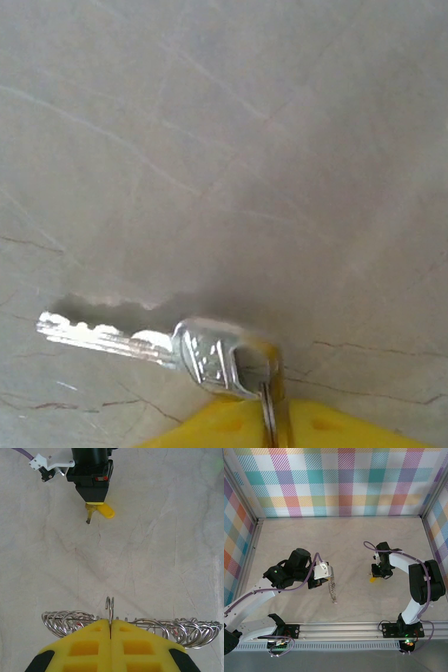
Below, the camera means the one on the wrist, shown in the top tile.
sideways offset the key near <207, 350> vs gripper left by 14mm
